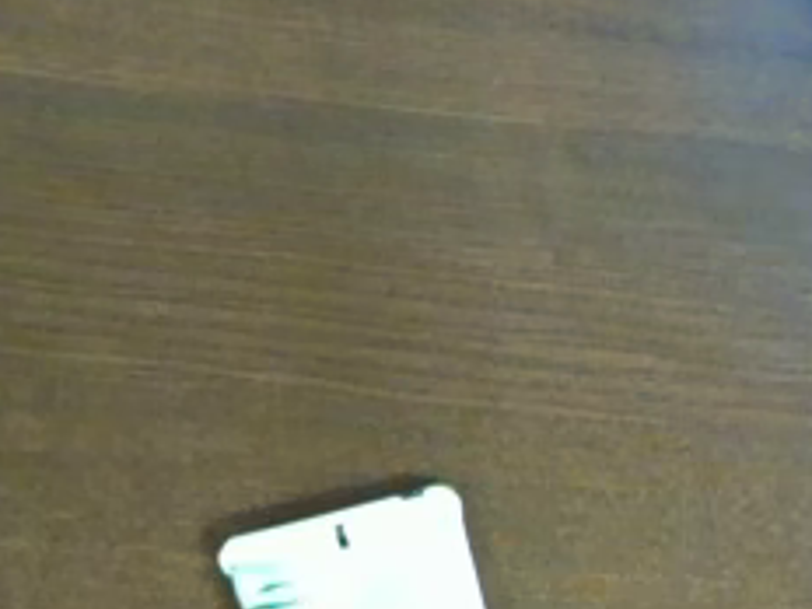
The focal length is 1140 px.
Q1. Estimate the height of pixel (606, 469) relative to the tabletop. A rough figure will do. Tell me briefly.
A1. Measured up from the tabletop, pixel (606, 469) is at 0.00m.

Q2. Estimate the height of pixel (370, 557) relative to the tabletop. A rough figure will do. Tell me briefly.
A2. Pixel (370, 557) is 0.02m above the tabletop.

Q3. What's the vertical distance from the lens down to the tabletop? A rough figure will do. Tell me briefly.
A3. The camera is 0.35m above the tabletop.

